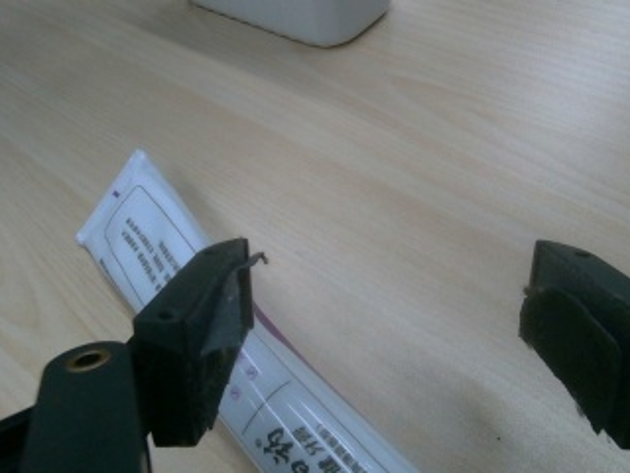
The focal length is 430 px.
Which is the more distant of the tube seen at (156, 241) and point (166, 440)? the tube seen at (156, 241)
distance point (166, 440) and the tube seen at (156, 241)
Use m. roughly 0.097 m
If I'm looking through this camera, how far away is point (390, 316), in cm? roughly 15.4 cm
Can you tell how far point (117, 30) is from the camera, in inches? roughly 11.7 in
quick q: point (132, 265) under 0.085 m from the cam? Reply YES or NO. NO
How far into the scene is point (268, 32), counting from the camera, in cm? roughly 27.0 cm
